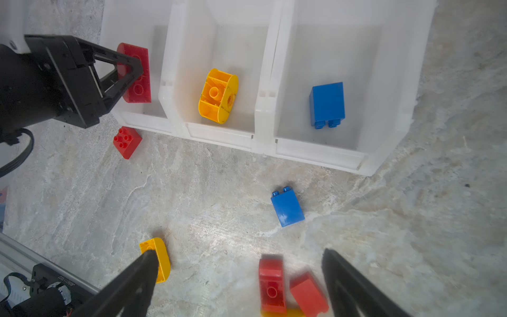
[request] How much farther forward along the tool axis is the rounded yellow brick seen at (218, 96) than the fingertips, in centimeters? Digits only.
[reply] 17.7
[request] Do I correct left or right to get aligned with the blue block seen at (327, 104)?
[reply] right
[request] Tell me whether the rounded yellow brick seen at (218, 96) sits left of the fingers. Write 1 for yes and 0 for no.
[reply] 1
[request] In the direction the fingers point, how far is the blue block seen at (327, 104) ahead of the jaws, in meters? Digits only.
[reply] 0.142
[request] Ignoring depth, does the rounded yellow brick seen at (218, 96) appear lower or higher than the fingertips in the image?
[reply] higher
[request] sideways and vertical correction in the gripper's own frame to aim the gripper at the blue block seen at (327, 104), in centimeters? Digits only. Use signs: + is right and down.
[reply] [10.0, -4.9]
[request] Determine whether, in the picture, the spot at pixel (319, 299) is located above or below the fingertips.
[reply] below
